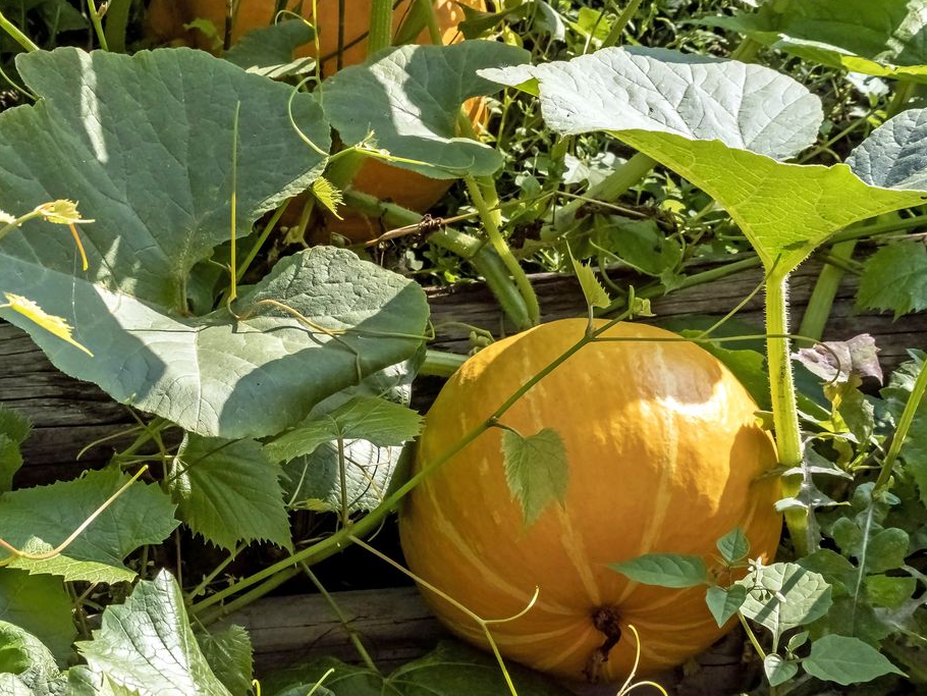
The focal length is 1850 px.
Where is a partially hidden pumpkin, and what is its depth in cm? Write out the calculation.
Pixel: (609, 510)
Opposite edges: (442, 620), (734, 379)
Size in pixels = √((734 - 442)² + (620 - 379)²) = 379 px
Actual size ≈ 28.1 cm
Distance = focal length · actual size / size in pixels = 1850 · 28.1 / 379 = 137.2 cm
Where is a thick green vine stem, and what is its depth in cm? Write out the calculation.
Pixel: (786, 408)
Opposite edges: (773, 272), (800, 553)
Size in pixels = √((800 - 773)² + (553 - 272)²) = 282 px
Actual size ≈ 20.8 cm
Distance = focal length · actual size / size in pixels = 1850 · 20.8 / 282 = 136.5 cm
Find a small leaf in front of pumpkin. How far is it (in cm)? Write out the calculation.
Pixel: (847, 661)
Opposite edges: (804, 658), (905, 674)
Size in pixels = √((905 - 804)² + (674 - 658)²) = 102 px
Actual size ≈ 6.8 cm
Distance = focal length · actual size / size in pixels = 1850 · 6.8 / 102 = 123.3 cm
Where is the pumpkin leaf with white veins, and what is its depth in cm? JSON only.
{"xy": [164, 232], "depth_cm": 137.2}
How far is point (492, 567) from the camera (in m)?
1.38
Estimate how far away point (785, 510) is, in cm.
137.8
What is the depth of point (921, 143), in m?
1.32
